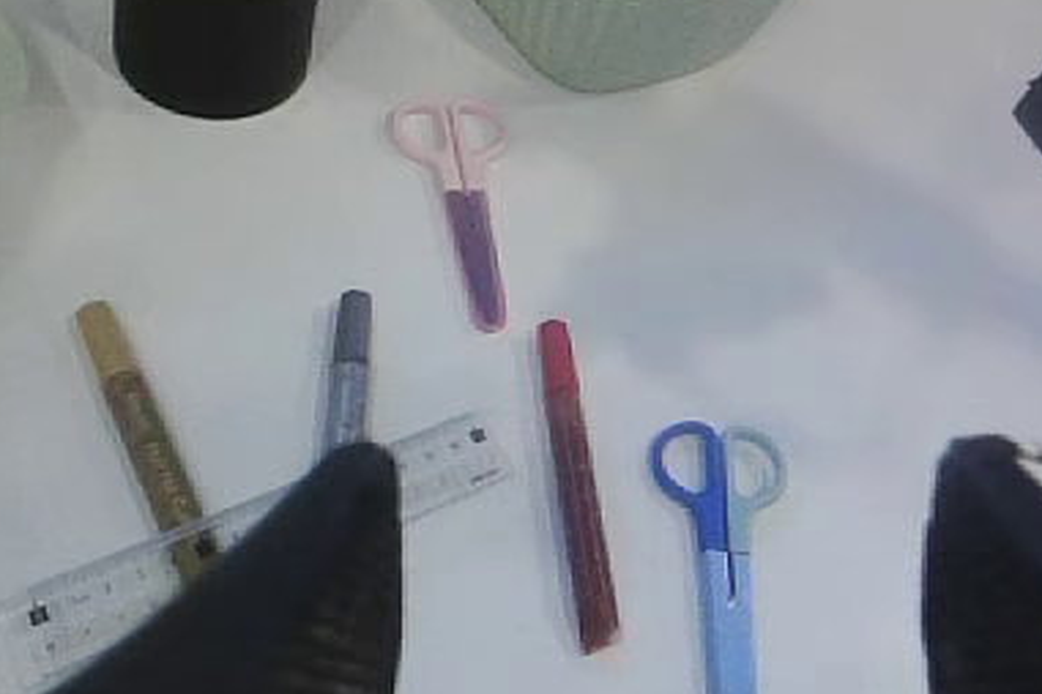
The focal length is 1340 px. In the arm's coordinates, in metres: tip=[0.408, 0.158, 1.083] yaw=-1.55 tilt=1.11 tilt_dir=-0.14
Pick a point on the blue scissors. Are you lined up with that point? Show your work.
Blue scissors: at (720, 594)
Where the gripper would land if lowered straight down: below the picture
Gap right in the picture ~ 0.128 m
Gap up in the picture ~ 0.149 m
Picture right, in the arm's axes = (cos(yaw), sin(yaw)) = (cos(-1.55), sin(-1.55)) = (0.021, -1.000)
Picture up, in the arm's axes = (-sin(yaw), cos(yaw)) = (1.000, 0.021)
Move = gap right * picture right + gap up * picture up = 0.128 * (0.021, -1.000) + 0.149 * (1.000, 0.021) = (0.152, -0.125) m
Target = tip + move = (0.408, 0.158) + (0.152, -0.125) = (0.560, 0.033) m
Distance to move = sqrt(0.152**2 + (-0.125)**2) = 0.197 m
Lined up (within 0.02 m)? 0.197 >= 0.02, so no
